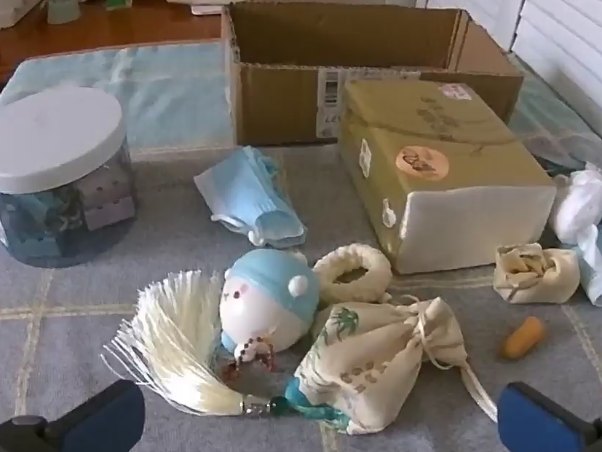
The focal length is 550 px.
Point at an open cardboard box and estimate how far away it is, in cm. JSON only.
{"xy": [373, 74], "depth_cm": 36.6}
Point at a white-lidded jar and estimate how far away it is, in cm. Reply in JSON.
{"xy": [52, 176], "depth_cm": 25.7}
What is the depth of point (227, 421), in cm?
23.6
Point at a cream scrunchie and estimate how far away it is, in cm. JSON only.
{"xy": [352, 271], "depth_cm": 30.6}
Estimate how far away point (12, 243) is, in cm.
28.8
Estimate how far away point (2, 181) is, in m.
0.251
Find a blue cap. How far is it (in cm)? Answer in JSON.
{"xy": [267, 304], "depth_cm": 23.9}
